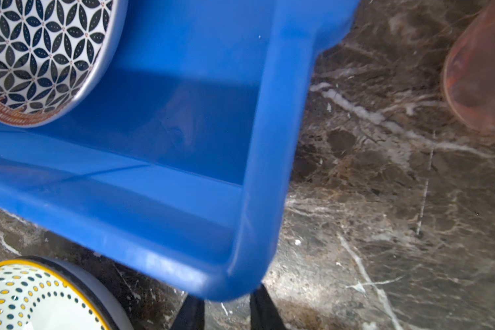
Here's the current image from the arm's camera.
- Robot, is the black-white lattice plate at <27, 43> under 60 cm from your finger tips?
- yep
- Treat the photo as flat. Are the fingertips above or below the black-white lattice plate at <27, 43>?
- below
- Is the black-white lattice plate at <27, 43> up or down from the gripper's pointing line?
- up
